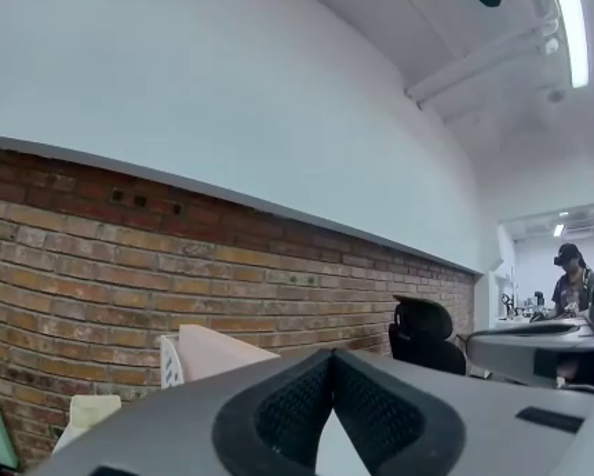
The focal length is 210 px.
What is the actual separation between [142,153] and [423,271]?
1646mm

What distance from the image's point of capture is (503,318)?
224.8 centimetres

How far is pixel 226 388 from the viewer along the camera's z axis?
68 millimetres

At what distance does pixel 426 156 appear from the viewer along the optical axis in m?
1.370

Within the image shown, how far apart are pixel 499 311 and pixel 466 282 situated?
1.876 m

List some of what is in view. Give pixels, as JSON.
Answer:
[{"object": "folder", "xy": [219, 351]}]

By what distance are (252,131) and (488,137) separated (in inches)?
117.48

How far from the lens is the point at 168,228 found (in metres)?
0.613

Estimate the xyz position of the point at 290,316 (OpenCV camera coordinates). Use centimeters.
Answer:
(-3.1, 30.1, 76.8)

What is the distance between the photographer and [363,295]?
0.978 metres

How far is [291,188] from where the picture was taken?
702mm

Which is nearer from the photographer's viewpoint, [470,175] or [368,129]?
[368,129]

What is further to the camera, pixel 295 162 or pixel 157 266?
pixel 295 162

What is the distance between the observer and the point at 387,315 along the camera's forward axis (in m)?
1.055

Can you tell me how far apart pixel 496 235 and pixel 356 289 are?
2.383 meters

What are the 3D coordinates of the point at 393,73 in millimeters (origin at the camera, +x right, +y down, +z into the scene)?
(745, -1377, 1357)

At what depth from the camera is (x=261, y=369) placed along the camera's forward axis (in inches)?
3.41

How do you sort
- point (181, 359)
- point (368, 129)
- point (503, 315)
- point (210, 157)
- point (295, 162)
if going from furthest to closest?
point (503, 315) → point (368, 129) → point (295, 162) → point (210, 157) → point (181, 359)
